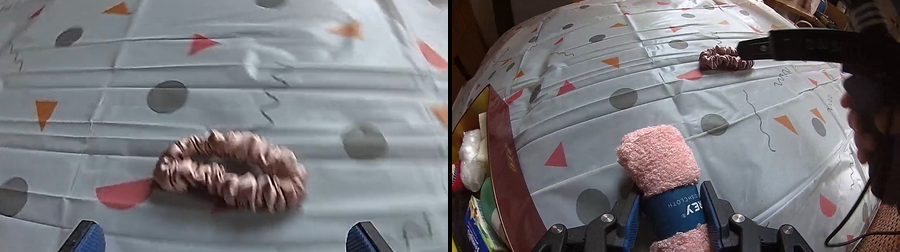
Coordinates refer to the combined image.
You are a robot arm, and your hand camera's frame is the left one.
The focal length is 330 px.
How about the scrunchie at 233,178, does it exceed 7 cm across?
no
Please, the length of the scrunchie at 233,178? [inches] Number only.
3.3
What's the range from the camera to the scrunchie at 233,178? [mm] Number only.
178
